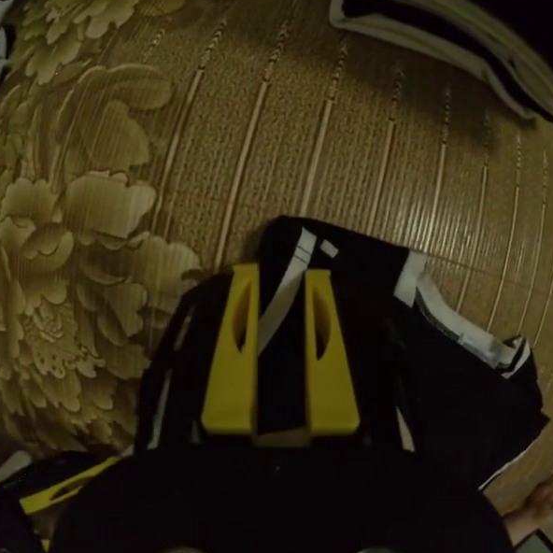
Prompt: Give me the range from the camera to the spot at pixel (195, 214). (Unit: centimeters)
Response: Approx. 23.9 cm.

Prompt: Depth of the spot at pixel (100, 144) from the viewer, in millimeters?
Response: Approx. 218 mm.

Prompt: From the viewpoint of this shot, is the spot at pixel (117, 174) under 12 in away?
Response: Yes.

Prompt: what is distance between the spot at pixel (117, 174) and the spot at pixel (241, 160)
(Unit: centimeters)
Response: Approx. 12.7 cm.

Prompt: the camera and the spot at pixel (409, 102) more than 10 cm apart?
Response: Yes.

